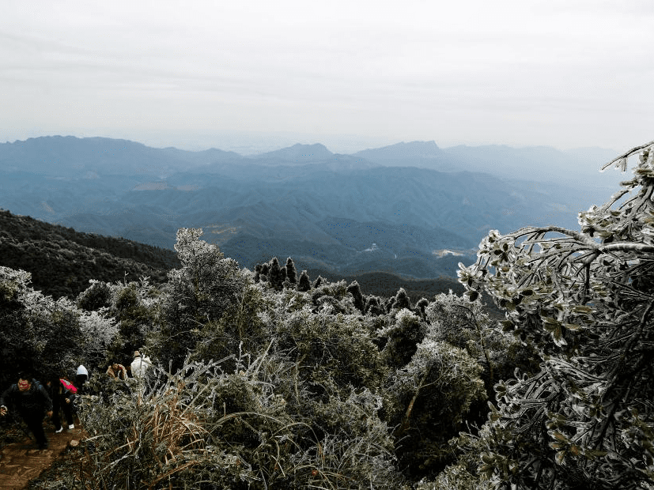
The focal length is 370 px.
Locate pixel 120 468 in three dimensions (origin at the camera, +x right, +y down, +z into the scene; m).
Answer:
(-1.60, 1.73, 2.82)

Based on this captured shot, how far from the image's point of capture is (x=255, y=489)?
10.8 ft

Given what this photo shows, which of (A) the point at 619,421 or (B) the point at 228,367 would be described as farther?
(B) the point at 228,367

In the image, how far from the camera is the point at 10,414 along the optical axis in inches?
346

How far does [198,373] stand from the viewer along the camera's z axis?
12.1 ft

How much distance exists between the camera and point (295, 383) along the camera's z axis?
482 cm

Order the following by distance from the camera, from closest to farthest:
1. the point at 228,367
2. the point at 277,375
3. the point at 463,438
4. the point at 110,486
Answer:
the point at 110,486 → the point at 463,438 → the point at 277,375 → the point at 228,367

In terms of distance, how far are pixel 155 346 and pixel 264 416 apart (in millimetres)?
6289

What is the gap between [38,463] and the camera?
24.4ft

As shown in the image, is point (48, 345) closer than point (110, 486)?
No

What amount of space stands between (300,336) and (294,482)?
178 inches

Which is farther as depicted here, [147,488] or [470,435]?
[470,435]

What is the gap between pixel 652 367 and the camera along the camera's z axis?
2177 mm

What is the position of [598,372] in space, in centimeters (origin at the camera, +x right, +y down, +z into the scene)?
(171, 81, 244)

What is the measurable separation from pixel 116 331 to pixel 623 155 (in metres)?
13.8

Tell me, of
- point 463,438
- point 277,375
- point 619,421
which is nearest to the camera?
point 619,421

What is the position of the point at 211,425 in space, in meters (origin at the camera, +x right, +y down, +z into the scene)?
(-1.06, 1.66, 3.38)

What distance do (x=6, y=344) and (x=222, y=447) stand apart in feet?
31.0

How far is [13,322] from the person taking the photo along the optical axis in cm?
953

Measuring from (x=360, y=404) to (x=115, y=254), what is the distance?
65.0 m

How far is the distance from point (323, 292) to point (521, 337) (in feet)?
83.8

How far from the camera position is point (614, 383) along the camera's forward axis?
7.27 ft

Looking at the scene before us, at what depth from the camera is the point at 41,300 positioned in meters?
10.8
